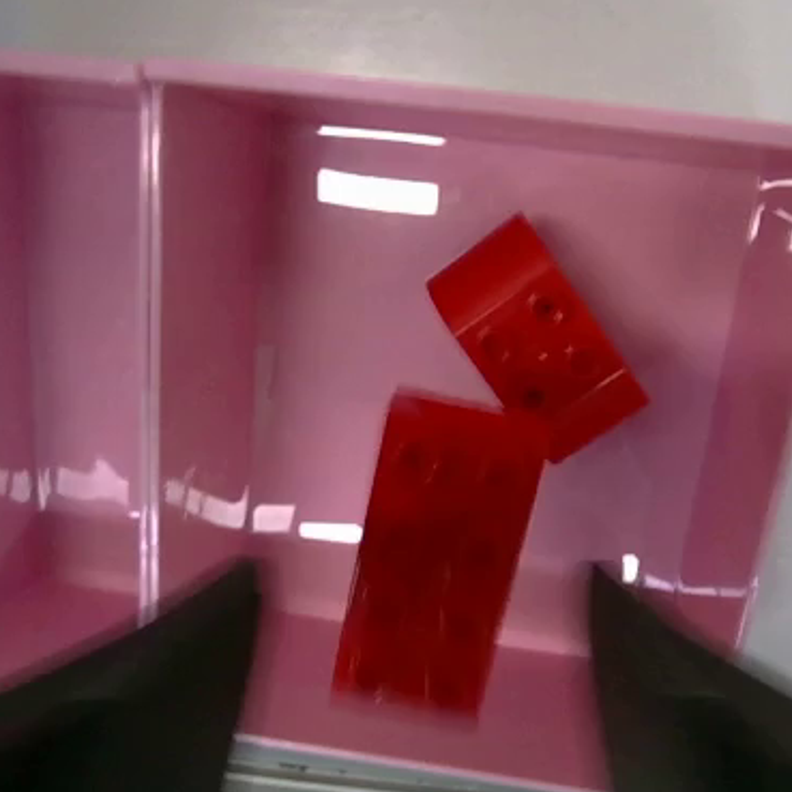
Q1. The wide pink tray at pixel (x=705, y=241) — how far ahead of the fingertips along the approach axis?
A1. 12.2 cm.

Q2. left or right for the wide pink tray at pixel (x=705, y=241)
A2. Right.

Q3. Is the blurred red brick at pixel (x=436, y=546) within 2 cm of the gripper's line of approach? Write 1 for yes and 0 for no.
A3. 1

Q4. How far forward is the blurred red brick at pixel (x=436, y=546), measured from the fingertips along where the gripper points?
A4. 1.3 cm.

